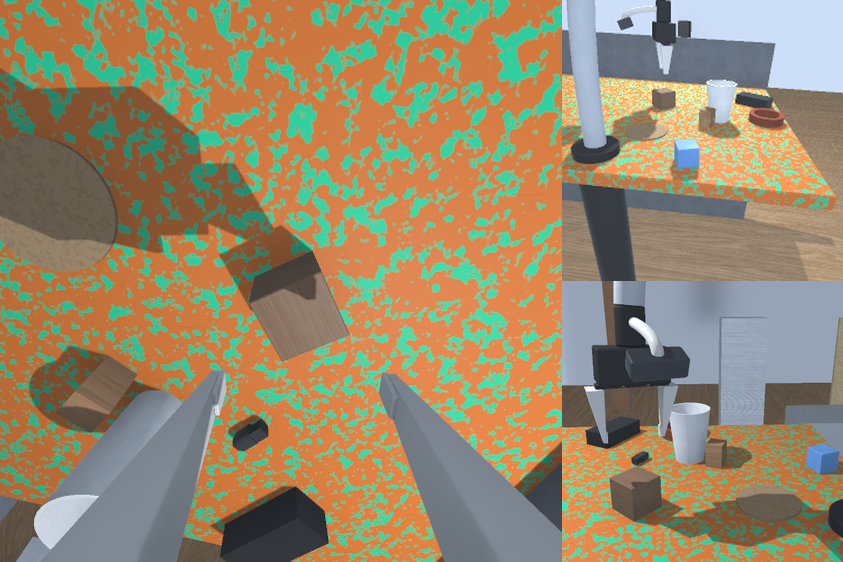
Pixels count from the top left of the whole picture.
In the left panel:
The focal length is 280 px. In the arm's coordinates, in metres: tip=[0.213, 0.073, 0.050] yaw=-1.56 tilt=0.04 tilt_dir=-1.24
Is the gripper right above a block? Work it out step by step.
Block: pixel (296, 307)
Spot straight below the gripper: (295, 321)
Offset right in the picture ≈ 0.001 m
Offset up in the picture ≈ 0.011 m
Picture right, in the arm's axes = (cos(yaw), sin(yaw)) = (cos(-1.56), sin(-1.56)) = (0.011, -1.000)
Picture up, in the arm's axes = (-sin(yaw), cos(yaw)) = (1.000, 0.011)
Move = offset right × picture right + offset up × picture up = 0.001 × (0.011, -1.000) + 0.011 × (1.000, 0.011) = (0.011, -0.001) m
Target = tip + move = (0.213, 0.073) + (0.011, -0.001) = (0.224, 0.072) m
Length of the move = √(0.011² + (-0.001)²) = 0.011 m
Lined up (within 0.02 m)? 0.011 < 0.02, so yes
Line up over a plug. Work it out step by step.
Plug: pixel (250, 436)
Spot straight below the gripper: (295, 321)
Offset right in the picture ≈ -0.043 m
Offset up in the picture ≈ -0.157 m
Picture right, in the arm's axes = (cos(yaw), sin(yaw)) = (cos(-1.56), sin(-1.56)) = (0.011, -1.000)
Picture up, in the arm's axes = (-sin(yaw), cos(yaw)) = (1.000, 0.011)
Move = offset right × picture right + offset up × picture up = -0.043 × (0.011, -1.000) + (-0.157) × (1.000, 0.011) = (-0.157, 0.041) m
Target = tip + move = (0.213, 0.073) + (-0.157, 0.041) = (0.056, 0.114) m
Length of the move = √((-0.157)² + 0.041²) = 0.162 m
Lined up before moving (within 0.02 m)? 0.162 ≥ 0.02, so no
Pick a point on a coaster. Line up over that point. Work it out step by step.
Coaster: pixel (54, 205)
Spot straight below the gripper: (295, 321)
Offset right in the picture ≈ -0.185 m
Offset up in the picture ≈ 0.075 m
Picture right, in the arm's axes = (cos(yaw), sin(yaw)) = (cos(-1.56), sin(-1.56)) = (0.011, -1.000)
Picture up, in the arm's axes = (-sin(yaw), cos(yaw)) = (1.000, 0.011)
Move = offset right × picture right + offset up × picture up = -0.185 × (0.011, -1.000) + 0.075 × (1.000, 0.011) = (0.073, 0.186) m
Target = tip + move = (0.213, 0.073) + (0.073, 0.186) = (0.286, 0.259) m
Length of the move = √(0.073² + 0.186²) = 0.200 m
Lined up before moving (within 0.02 m)? 0.200 ≥ 0.02, so no
